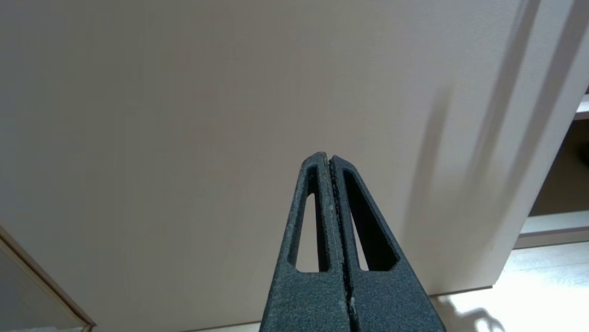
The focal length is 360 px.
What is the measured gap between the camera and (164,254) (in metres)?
0.657

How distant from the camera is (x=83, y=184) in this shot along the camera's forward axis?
1.760 ft

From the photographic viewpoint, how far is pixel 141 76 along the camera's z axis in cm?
44.7

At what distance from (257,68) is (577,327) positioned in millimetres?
894

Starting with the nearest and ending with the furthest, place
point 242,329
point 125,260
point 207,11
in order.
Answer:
point 207,11, point 125,260, point 242,329

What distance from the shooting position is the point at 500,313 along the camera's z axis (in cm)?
81.4

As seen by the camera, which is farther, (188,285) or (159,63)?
(188,285)

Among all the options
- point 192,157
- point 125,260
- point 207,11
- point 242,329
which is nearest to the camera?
point 207,11

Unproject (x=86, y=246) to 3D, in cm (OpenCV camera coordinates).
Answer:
(-36.5, 14.2, 62.2)

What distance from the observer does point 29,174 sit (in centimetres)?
51.6

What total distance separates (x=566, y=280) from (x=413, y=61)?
75.8cm

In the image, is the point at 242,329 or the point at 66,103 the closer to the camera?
the point at 66,103

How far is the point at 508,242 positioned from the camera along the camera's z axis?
0.762 meters

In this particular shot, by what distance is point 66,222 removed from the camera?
1.908 ft

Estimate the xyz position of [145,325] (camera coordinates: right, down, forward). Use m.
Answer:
(-0.341, 0.364, 0.804)

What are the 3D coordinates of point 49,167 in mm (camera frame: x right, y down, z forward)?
(-351, 2, 512)

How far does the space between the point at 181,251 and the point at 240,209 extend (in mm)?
155

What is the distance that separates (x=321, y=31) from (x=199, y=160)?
0.829ft

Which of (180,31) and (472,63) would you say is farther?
(472,63)

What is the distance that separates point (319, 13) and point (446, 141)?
29.1 cm

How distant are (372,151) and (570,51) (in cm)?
29.7

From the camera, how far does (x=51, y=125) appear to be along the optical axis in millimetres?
473

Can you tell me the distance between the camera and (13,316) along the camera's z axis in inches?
32.59
